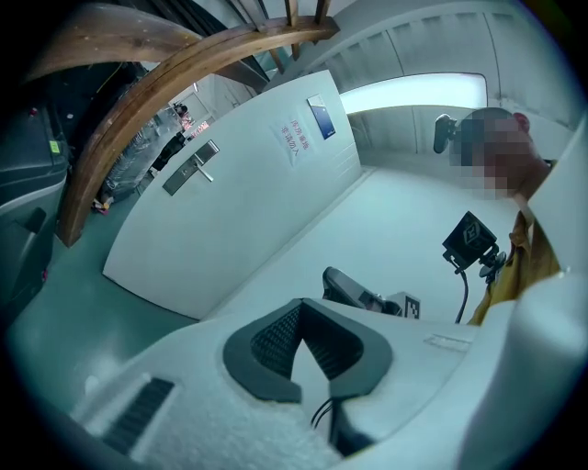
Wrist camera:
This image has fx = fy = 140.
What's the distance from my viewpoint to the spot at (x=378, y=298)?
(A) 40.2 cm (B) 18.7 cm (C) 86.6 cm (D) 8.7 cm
B
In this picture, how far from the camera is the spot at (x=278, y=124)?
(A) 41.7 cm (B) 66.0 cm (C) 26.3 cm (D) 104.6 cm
B
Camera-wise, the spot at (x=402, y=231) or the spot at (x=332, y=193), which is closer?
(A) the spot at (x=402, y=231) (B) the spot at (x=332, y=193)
A
